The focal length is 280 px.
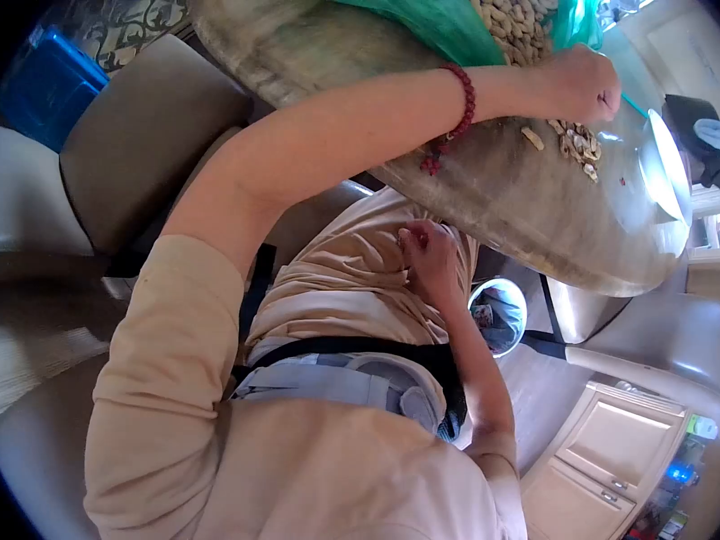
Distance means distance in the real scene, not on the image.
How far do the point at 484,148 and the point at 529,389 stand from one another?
128.8 cm

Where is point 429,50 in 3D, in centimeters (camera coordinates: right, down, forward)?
(6.4, -21.5, 20.0)

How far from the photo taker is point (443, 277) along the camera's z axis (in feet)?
1.190

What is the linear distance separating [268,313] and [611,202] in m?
0.480

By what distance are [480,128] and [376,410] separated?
0.811ft

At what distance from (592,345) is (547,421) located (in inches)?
32.09

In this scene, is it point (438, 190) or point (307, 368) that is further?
point (307, 368)

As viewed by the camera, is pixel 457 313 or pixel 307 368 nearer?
pixel 307 368

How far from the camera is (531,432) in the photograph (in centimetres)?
101.7

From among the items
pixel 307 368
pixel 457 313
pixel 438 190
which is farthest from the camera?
pixel 457 313

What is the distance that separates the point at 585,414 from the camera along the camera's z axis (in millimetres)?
963

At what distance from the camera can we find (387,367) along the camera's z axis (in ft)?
0.967

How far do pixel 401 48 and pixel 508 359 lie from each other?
46.71 inches

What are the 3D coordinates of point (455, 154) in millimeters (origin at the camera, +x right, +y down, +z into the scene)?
(73, -90, 192)

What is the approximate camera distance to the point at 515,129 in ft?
0.666

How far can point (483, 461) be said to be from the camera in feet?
0.855

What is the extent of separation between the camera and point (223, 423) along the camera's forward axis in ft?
0.454

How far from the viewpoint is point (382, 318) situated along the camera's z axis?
1.112 ft

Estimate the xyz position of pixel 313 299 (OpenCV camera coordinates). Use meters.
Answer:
(-0.061, 0.039, 0.362)

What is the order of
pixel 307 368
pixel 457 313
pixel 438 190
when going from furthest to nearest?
pixel 457 313 > pixel 307 368 > pixel 438 190

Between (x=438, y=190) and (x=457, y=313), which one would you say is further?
(x=457, y=313)

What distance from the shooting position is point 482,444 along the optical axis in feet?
0.992

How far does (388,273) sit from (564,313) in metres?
0.565
